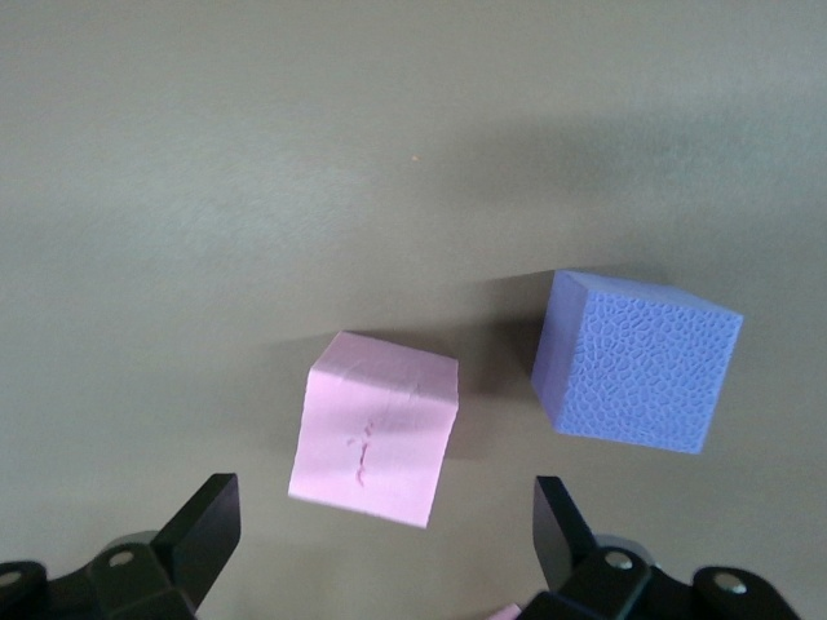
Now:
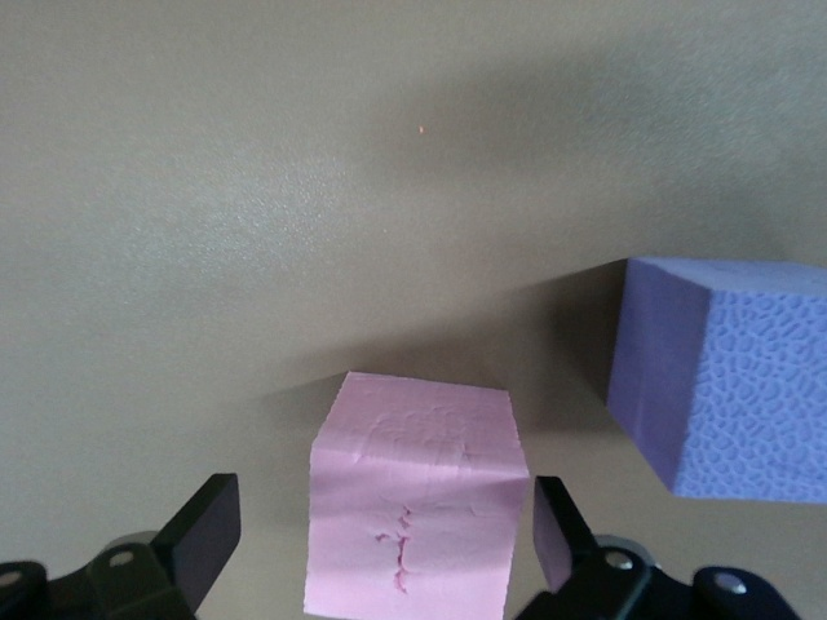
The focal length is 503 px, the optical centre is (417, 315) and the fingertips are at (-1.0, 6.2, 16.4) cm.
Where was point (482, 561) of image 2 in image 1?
[420, 466]
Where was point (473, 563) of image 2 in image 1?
[413, 467]
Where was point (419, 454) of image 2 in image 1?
[384, 384]
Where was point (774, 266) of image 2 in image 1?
[653, 286]
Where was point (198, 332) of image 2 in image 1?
[229, 288]
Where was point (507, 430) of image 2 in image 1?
[450, 381]
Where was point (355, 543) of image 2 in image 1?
[332, 444]
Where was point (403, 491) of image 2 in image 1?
[370, 408]
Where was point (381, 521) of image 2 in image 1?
[352, 429]
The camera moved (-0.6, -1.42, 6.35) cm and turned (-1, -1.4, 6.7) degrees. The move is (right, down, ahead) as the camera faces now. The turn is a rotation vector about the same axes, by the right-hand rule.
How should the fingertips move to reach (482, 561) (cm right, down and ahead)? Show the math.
Match in image 1: (420, 466)
Lens distortion: small
With the camera's turn undone = (420, 466) rotated by (1, 1.4, -6.7) degrees = (449, 455)
Disparity in y = 455 - 561 = -106 px
Pixels from centre = 455 - 315 = 140 px
Depth = (focal length × move down - pixels from centre × move ahead) / disparity = (503 × (-1.42) - 140 × 6.35) / (-106) = (-714.26 - 889) / (-106) = -1603.26 / (-106) = 15.1 cm
Right of the camera = (x - centre x) × depth / focal length = (482 - 417) × 15.1 / 503 = 2.0 cm
Down from the camera = (y - centre y) × depth / focal length = (561 - 315) × 15.1 / 503 = 7.4 cm
From the fingertips = (right, down, depth) - fingertips = (2.0, 7.4, 15.1) - (-1.0, 6.2, 16.4) = (3.0, 1.2, -1.3) cm
Is that point where the fingertips would close? maybe
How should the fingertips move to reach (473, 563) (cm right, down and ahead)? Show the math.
Match in image 1: (413, 467)
Lens distortion: small
With the camera's turn undone = (413, 467) rotated by (1, 1.4, -6.7) degrees = (442, 456)
Disparity in y = 456 - 563 = -107 px
Pixels from centre = 456 - 315 = 141 px
Depth = (focal length × move down - pixels from centre × move ahead) / disparity = (503 × (-1.42) - 141 × 6.35) / (-107) = (-714.26 - 895.35) / (-107) = -1609.61 / (-107) = 15.0 cm
Right of the camera = (x - centre x) × depth / focal length = (473 - 417) × 15.0 / 503 = 1.7 cm
Down from the camera = (y - centre y) × depth / focal length = (563 - 315) × 15.0 / 503 = 7.4 cm
From the fingertips = (right, down, depth) - fingertips = (1.7, 7.4, 15.0) - (-1.0, 6.2, 16.4) = (2.7, 1.2, -1.4) cm
Is that point where the fingertips would close? maybe
